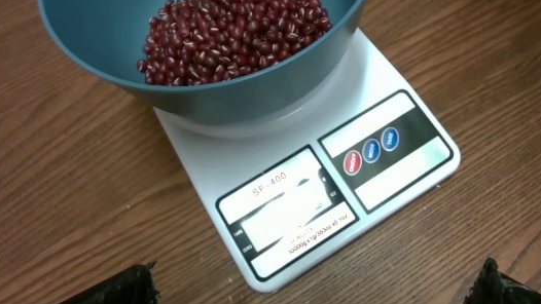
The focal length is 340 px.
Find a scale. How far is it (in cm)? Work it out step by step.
Location: (304, 173)
Edges: (205, 206), (414, 91)
Span in the image = sqrt((414 - 205)^2 + (206 - 91)^2) = 239 px
Actual span ≈ 15.2 cm
Depth = focal length * actual span / span in the image = 340 * 15.2 / 239 = 21.6 cm
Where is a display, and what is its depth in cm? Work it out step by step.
Location: (287, 211)
Edges: (236, 243), (332, 181)
Span in the image = sqrt((332 - 236)^2 + (243 - 181)^2) = 114 px
Actual span ≈ 6.7 cm
Depth = focal length * actual span / span in the image = 340 * 6.7 / 114 = 20.0 cm
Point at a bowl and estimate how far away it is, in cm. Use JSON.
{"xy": [97, 12], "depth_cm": 18.7}
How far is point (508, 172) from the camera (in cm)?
21.8
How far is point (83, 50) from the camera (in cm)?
16.1
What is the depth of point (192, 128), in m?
0.215
